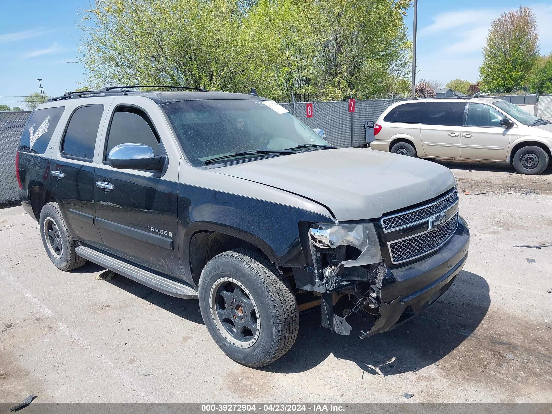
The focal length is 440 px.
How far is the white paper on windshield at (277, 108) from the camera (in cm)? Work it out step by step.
Edge pixels: (262, 102), (289, 112)
Physical size: about 30.6 cm
Apparent size = sqrt((289 - 262)^2 + (112 - 102)^2) = 29 px
Distance = focal length * physical size / apparent size = 440 * 30.6 / 29 = 464.3 cm
